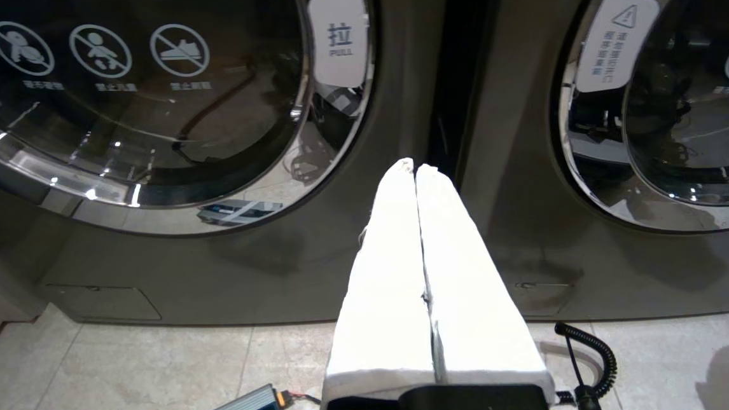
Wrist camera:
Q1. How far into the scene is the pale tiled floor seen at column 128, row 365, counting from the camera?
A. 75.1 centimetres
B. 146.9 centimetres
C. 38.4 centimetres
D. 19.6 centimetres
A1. A

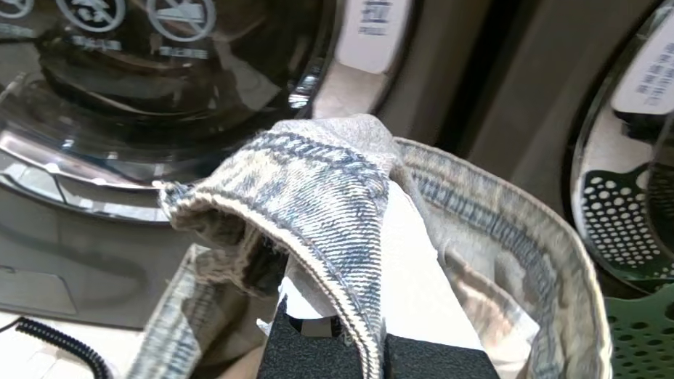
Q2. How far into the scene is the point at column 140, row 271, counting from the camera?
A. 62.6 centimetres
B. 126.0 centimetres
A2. A

